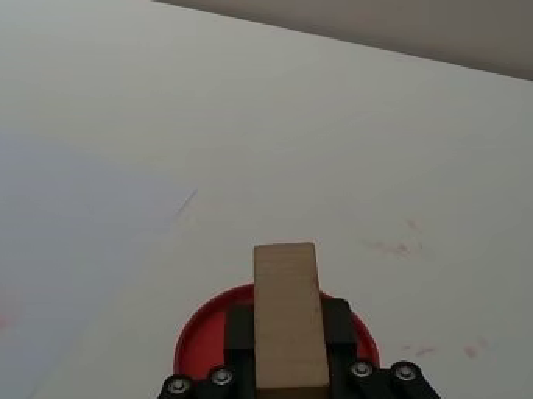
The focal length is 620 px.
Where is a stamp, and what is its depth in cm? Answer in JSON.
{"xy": [289, 326], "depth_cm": 15.3}
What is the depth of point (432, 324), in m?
0.23
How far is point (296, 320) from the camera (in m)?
0.15
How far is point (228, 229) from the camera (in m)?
0.26
